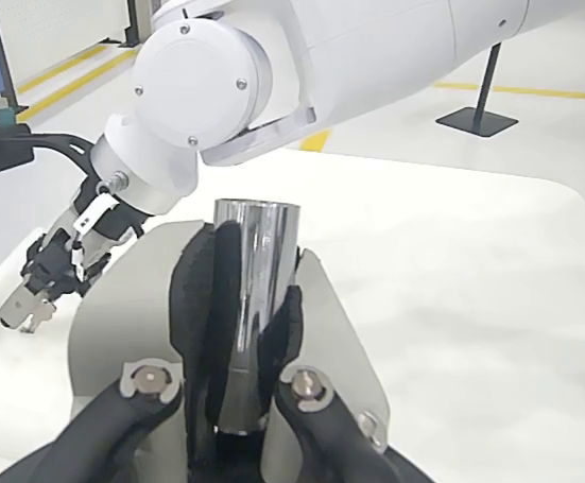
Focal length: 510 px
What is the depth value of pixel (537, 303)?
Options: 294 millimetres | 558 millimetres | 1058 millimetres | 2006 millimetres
558 millimetres
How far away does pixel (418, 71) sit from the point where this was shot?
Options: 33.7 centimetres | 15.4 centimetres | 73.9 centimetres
33.7 centimetres
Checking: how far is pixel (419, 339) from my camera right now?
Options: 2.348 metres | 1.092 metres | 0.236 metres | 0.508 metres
0.508 metres
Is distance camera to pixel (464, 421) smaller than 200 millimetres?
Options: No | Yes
No
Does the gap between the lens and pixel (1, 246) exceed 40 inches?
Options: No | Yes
Yes
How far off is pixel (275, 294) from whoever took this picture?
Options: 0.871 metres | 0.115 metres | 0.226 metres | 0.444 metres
0.115 metres
